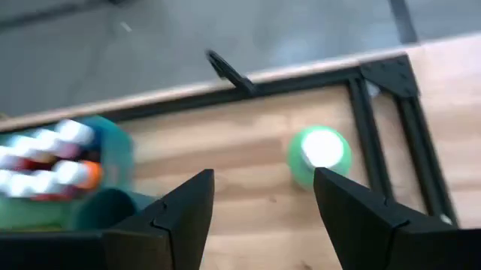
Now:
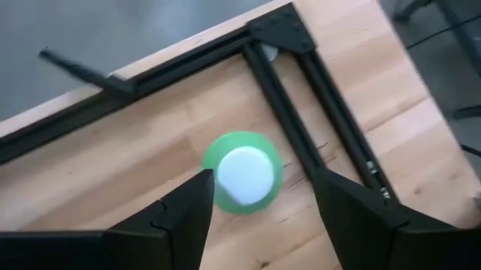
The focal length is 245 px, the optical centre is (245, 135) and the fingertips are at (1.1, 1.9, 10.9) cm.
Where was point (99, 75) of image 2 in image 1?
[237, 74]
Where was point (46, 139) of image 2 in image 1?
[186, 107]
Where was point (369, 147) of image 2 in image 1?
[450, 202]
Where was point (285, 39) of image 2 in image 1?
[390, 82]
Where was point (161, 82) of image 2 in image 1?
[275, 90]
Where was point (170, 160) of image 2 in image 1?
[263, 150]
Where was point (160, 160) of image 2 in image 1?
[256, 147]
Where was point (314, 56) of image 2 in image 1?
[414, 103]
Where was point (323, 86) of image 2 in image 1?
[415, 131]
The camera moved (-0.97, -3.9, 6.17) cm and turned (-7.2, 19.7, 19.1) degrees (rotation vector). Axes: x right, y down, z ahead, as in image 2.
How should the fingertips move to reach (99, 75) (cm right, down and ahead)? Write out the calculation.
Match in image 1: (237, 74)
Lens distortion: small, but there's too little parallax to triangulate reliably
Depth by eye ~ 24.3 cm
Right of the camera ~ -14.6 cm
Down from the camera ~ -6.1 cm
From the fingertips = (right, down, depth) - fingertips = (-14.6, -6.1, 24.3) - (1.1, 1.9, 10.9) = (-15.7, -8.0, 13.4) cm
Between the fingers? no
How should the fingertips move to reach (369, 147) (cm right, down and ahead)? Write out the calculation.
Match in image 1: (450, 202)
Lens distortion: small
Without the rotation = (450, 202) rotated by (7.2, -19.7, -19.1) degrees = (339, 117)
Disparity in x = 339 - 369 = -30 px
Pixels from centre = 339 - 245 = 94 px
Depth = (focal length * move right - pixels from centre * move ahead) / disparity = (245 * (-0.97) - 94 * 6.17) / (-30) = (-237.65 - 579.98) / (-30) = -817.63 / (-30) = 27.3 cm
Right of the camera ~ 14.0 cm
Down from the camera ~ 1.3 cm
From the fingertips = (right, down, depth) - fingertips = (14.0, 1.3, 27.3) - (1.1, 1.9, 10.9) = (12.9, -0.6, 16.4) cm
Between the fingers? no
